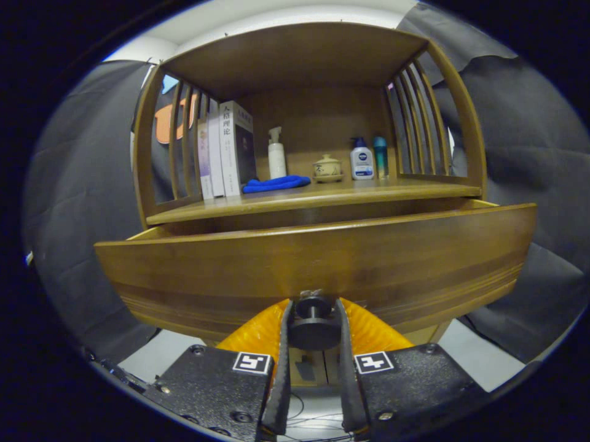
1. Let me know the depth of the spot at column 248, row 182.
0.461 metres
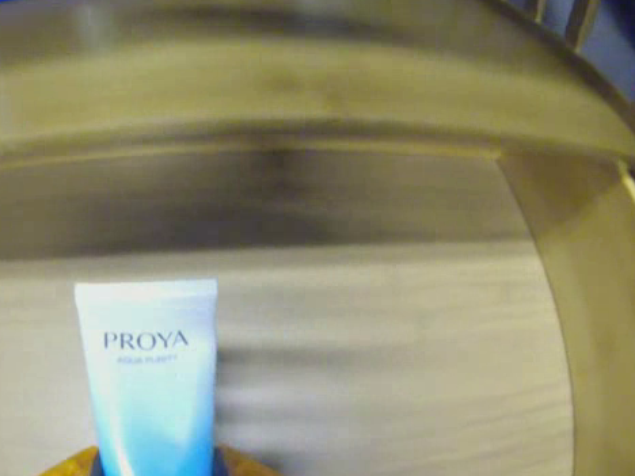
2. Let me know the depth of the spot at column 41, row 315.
0.202 metres
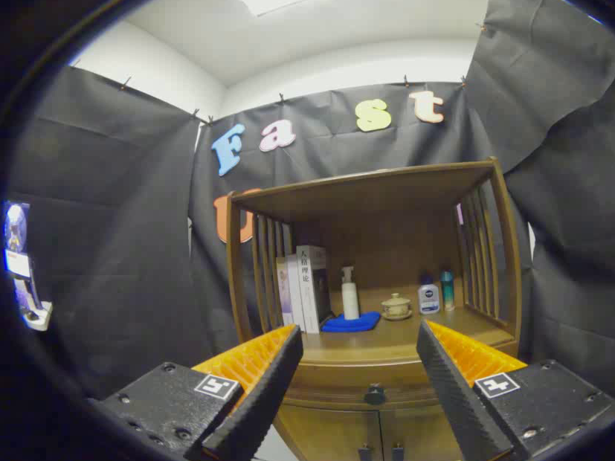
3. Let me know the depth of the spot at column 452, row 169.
0.386 metres
